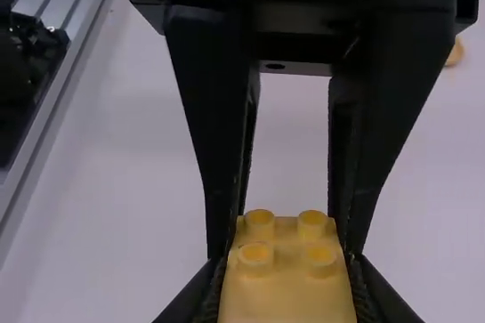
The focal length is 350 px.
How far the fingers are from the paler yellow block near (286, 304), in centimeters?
1.5cm
